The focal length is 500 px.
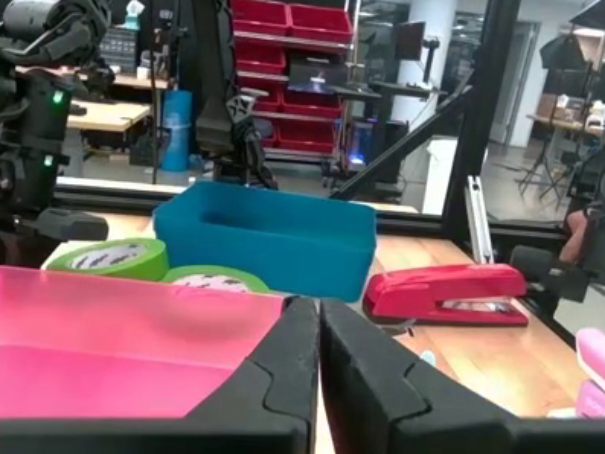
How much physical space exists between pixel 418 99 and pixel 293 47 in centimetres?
102.2

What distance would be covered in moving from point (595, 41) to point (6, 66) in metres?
4.494

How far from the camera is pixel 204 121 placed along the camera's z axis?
0.690m

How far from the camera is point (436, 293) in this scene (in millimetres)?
510

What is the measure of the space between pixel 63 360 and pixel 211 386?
122mm

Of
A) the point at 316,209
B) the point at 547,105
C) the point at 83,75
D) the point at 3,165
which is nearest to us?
the point at 3,165

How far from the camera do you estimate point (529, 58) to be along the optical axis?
4.178m

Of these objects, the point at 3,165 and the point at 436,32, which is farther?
the point at 436,32

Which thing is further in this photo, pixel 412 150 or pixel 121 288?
pixel 412 150

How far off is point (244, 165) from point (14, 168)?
1.226 ft

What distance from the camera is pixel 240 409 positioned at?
6.0 centimetres

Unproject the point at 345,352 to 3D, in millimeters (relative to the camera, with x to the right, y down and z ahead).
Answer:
(7, 21, 81)

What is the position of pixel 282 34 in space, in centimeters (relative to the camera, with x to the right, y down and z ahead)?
(-15.6, -145.3, 374.4)

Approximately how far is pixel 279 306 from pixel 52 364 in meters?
0.183

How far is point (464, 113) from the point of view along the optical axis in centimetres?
75.9

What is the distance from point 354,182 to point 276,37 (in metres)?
3.262

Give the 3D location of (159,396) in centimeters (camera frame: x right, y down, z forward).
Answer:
(-10.5, 12.4, 35.3)

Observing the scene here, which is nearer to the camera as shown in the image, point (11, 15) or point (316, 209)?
point (11, 15)

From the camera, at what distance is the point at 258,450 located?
0.110ft

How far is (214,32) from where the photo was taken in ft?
2.056

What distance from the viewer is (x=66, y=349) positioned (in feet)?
1.281

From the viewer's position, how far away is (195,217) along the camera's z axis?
25.93 inches

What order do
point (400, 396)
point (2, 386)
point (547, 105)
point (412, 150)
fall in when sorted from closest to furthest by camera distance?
point (400, 396)
point (2, 386)
point (412, 150)
point (547, 105)
